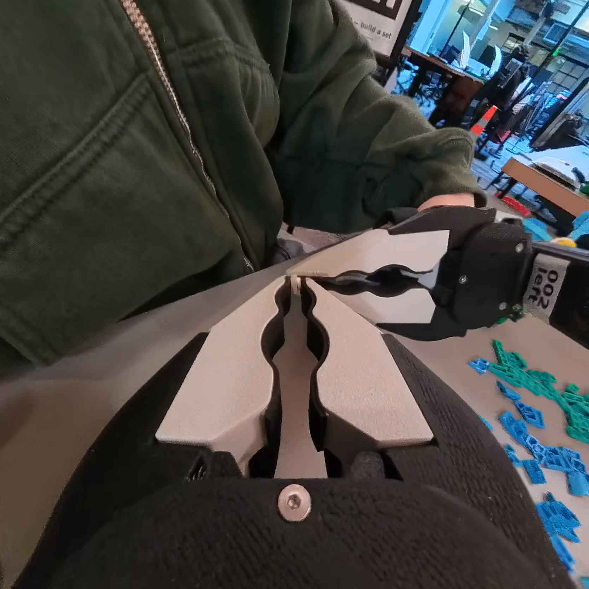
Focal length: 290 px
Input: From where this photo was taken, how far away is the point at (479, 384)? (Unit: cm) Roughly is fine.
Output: 26
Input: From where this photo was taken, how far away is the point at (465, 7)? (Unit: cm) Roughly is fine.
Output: 476
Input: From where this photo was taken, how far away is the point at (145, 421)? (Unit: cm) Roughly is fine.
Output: 7
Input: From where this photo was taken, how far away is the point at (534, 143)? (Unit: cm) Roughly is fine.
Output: 147
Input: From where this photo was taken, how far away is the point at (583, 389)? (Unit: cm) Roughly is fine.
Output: 30
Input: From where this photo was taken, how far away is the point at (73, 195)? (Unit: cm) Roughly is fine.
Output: 13
